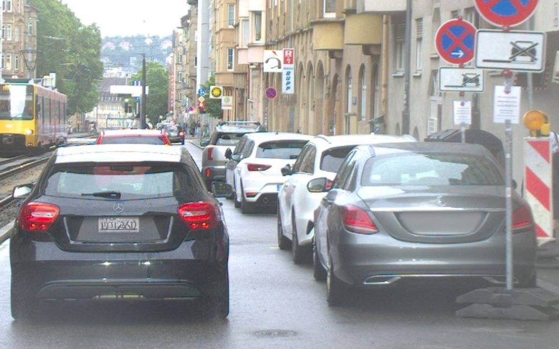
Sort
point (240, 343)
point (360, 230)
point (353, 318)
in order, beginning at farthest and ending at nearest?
point (360, 230), point (353, 318), point (240, 343)

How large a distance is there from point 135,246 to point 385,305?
2.41 meters

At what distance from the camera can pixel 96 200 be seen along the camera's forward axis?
48.8 ft

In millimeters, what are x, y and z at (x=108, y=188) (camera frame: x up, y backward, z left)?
(-108, -14787, 1306)

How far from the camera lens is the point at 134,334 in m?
14.8

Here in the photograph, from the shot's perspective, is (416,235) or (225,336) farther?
(416,235)

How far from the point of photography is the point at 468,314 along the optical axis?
53.7 ft

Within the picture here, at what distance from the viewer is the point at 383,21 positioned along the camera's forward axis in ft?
175

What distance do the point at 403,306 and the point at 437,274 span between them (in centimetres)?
54

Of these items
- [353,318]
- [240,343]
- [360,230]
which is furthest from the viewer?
[360,230]

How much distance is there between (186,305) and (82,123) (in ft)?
5.50

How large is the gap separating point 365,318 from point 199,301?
5.82 ft

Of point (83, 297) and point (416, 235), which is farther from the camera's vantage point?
point (416, 235)

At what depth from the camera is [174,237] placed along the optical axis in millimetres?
14879

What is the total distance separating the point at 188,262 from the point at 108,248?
620 mm

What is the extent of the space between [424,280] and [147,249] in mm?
2499

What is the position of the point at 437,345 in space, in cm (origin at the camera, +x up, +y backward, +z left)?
(-123, -1419, -114)

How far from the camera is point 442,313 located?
1638 cm

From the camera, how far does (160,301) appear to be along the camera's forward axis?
1479 centimetres

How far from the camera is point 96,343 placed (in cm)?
1444

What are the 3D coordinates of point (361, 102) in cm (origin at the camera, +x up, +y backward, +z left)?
(231, -6293, -265)

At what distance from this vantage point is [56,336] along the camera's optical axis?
48.2ft

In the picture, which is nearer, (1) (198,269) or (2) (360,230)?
(1) (198,269)
